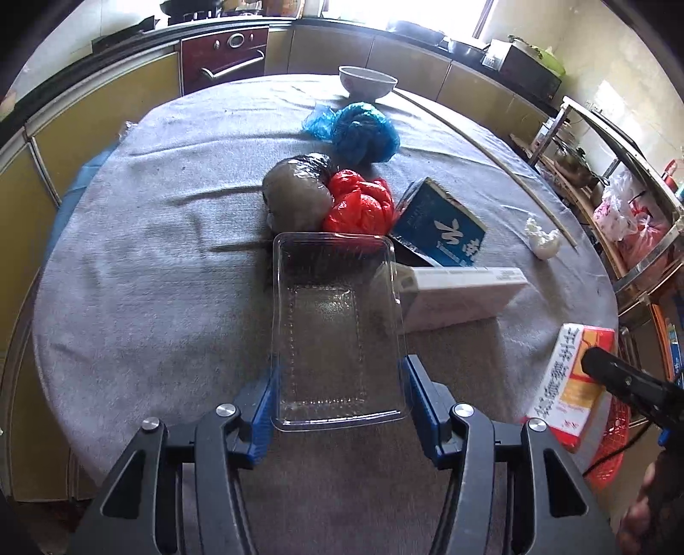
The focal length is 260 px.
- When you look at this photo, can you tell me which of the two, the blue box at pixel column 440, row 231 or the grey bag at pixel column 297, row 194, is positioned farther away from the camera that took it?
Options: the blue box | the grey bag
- the blue box
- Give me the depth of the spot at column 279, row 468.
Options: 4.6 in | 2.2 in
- 4.6 in
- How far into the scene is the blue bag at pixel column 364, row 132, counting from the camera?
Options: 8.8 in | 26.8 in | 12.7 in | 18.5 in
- 8.8 in
